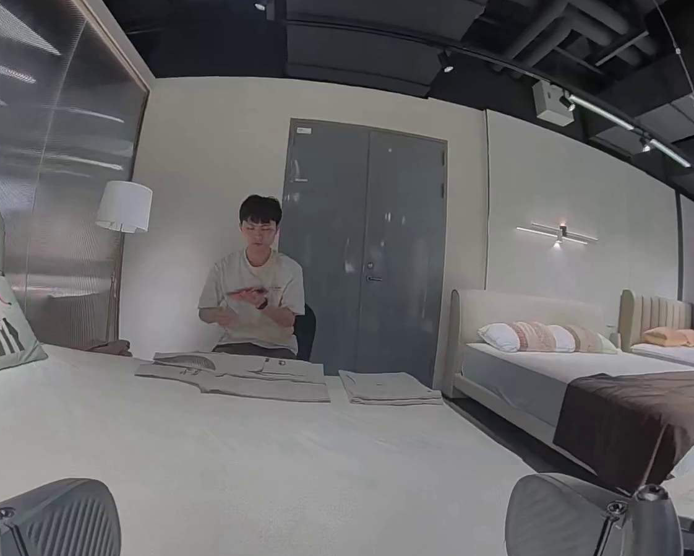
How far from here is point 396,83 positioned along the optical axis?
292.1 cm

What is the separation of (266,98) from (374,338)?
7.619ft

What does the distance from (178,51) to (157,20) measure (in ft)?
1.920

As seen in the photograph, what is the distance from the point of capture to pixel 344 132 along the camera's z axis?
2957 mm

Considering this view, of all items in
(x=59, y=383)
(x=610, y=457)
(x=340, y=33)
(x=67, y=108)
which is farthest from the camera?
(x=340, y=33)

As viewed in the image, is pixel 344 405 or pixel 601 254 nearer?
pixel 344 405

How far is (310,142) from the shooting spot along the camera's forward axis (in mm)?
2904

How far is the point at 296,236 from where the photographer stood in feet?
9.370

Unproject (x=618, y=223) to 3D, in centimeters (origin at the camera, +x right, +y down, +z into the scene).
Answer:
(327.0, -72.1, 342.0)

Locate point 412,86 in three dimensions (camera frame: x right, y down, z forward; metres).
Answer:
(0.627, -1.767, 2.936)

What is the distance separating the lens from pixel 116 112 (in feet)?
7.304

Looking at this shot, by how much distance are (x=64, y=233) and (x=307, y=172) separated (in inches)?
76.36

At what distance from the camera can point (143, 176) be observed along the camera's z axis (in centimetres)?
264.5

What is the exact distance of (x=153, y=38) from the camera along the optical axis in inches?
106.39

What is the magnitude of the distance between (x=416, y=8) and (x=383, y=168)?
1386mm

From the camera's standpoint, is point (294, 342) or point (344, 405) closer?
point (344, 405)

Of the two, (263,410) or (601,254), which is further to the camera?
(601,254)

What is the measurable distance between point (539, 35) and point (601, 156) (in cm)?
166.2

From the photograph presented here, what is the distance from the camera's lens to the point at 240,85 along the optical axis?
2.818 metres

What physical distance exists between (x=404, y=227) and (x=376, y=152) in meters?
0.712

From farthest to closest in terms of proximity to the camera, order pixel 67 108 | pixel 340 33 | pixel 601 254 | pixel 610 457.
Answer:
pixel 601 254 > pixel 340 33 > pixel 67 108 > pixel 610 457

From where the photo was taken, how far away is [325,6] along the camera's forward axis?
6.500ft

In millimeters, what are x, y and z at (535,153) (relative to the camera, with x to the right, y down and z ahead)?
(1987, -1327, 3247)
